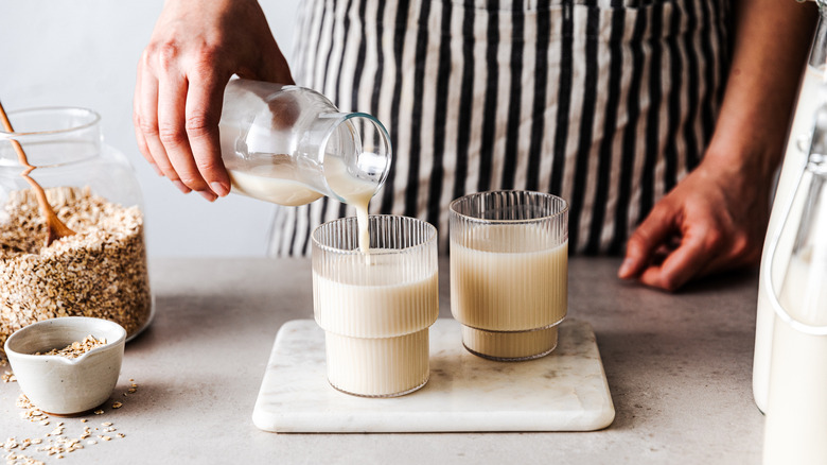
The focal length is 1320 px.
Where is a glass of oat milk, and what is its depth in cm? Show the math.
Pixel: (376, 303)
Opposite edges: (374, 216), (379, 396)
Size in the image = sqrt((379 - 374)**2 + (396 - 216)**2) = 180 px
True size ~ 11.3 cm
Depth = focal length * true size / size in the image = 1320 * 11.3 / 180 = 82.9 cm
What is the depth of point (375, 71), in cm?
112.5
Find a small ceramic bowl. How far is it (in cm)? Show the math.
Pixel: (63, 371)
Opposite edges: (12, 366), (122, 360)
Size in the image = sqrt((122 - 12)**2 + (366 - 360)**2) = 110 px
True size ~ 6.9 cm
Depth = focal length * true size / size in the image = 1320 * 6.9 / 110 = 82.8 cm
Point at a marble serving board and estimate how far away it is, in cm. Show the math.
Pixel: (446, 389)
Opposite edges: (259, 392), (605, 389)
Size in the image = sqrt((605 - 259)**2 + (392 - 389)**2) = 346 px
True size ~ 21.8 cm
Depth = focal length * true size / size in the image = 1320 * 21.8 / 346 = 83.2 cm
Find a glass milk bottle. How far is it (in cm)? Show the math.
Pixel: (300, 147)
Opposite edges: (222, 123), (387, 172)
Size in the image = sqrt((387 - 222)**2 + (172 - 123)**2) = 172 px
True size ~ 10.9 cm
Depth = focal length * true size / size in the image = 1320 * 10.9 / 172 = 83.7 cm
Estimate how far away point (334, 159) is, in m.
0.828
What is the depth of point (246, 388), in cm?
86.0
